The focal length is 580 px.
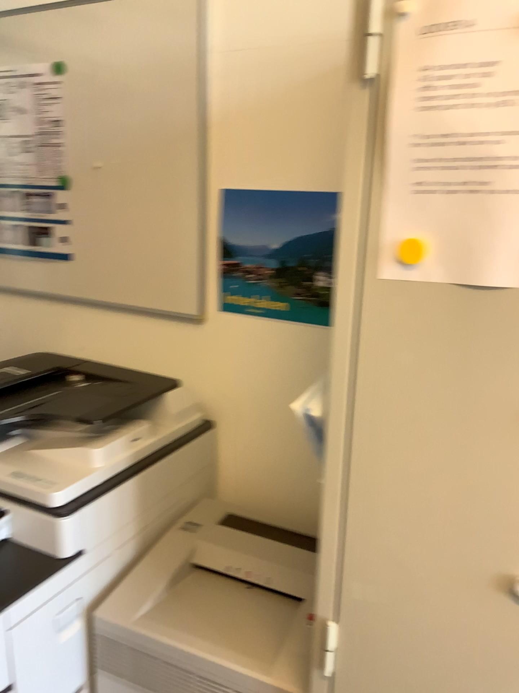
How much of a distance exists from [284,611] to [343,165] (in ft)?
2.71

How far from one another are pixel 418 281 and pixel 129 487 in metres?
0.75

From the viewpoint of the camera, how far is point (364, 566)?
2.54 ft

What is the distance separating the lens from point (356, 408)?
0.74m

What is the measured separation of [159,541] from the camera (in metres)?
1.23

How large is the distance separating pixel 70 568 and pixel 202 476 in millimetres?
426

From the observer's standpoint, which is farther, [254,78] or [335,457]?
[254,78]

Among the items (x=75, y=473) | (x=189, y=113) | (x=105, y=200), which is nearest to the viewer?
(x=75, y=473)

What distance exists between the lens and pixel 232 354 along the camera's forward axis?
1434 millimetres

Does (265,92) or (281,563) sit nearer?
(281,563)

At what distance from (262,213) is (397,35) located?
0.70 meters

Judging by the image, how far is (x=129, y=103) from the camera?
1408mm

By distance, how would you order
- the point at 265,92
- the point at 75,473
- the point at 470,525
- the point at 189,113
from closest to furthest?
the point at 470,525 < the point at 75,473 < the point at 265,92 < the point at 189,113

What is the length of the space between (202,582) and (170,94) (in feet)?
3.56

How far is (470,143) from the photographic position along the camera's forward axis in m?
0.61

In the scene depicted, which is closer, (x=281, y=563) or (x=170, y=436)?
(x=281, y=563)

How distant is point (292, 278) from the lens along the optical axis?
4.32 feet

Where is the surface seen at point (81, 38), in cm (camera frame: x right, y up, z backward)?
(-44, 75, -144)

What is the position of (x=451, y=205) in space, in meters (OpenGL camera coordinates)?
(0.21, 0.15, -0.63)

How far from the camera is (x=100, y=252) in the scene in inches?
61.5

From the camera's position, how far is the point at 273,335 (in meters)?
1.36

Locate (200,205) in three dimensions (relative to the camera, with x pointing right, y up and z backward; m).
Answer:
(-0.14, 0.32, -1.37)

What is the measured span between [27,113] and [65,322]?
0.58 meters
